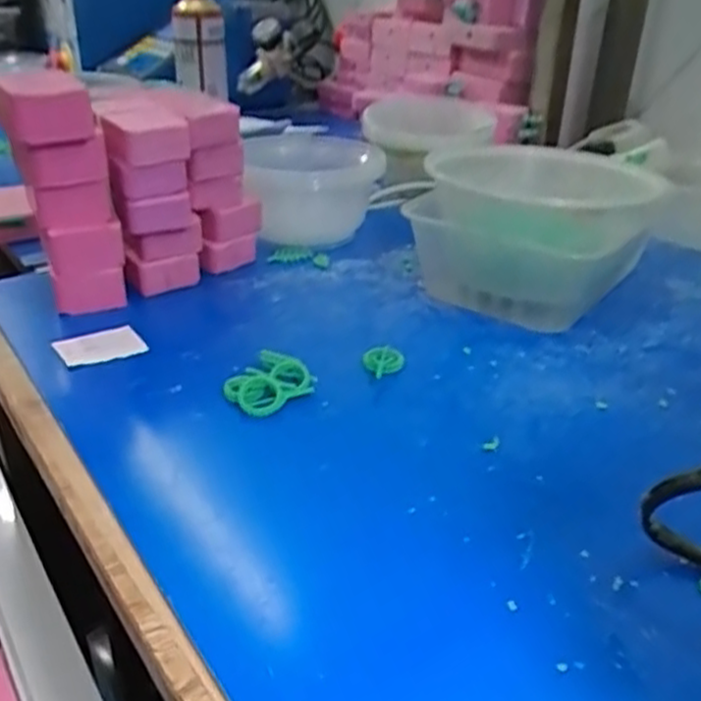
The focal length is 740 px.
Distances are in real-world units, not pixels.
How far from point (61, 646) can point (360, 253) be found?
0.361 meters

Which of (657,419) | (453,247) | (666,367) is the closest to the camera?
(657,419)

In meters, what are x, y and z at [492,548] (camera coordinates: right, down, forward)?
(0.061, 0.085, 0.318)

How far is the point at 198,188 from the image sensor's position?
1.749 ft

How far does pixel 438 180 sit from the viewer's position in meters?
0.526

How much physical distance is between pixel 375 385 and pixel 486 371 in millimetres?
71

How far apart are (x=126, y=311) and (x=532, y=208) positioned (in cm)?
27.5

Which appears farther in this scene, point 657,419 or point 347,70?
point 347,70

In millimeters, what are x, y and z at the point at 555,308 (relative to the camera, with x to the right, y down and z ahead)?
(138, -28, 498)

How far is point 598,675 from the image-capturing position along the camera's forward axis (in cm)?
26.4

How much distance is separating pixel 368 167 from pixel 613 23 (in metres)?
0.378

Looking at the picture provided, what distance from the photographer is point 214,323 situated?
507mm

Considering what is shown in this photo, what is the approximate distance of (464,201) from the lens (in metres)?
0.506

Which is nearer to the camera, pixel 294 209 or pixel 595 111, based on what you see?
pixel 294 209

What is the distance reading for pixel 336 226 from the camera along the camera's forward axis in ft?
2.051

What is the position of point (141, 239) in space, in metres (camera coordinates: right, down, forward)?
(-0.144, -0.077, 0.509)

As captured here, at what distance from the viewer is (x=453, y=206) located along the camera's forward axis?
519 mm

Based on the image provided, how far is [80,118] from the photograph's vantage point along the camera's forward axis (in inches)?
17.37

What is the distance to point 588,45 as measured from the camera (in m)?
0.828

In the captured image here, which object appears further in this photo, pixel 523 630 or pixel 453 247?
pixel 453 247

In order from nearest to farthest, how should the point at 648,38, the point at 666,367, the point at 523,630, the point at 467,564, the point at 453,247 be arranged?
1. the point at 523,630
2. the point at 467,564
3. the point at 666,367
4. the point at 453,247
5. the point at 648,38

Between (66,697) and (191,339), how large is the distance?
0.221m

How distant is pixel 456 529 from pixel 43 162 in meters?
0.319
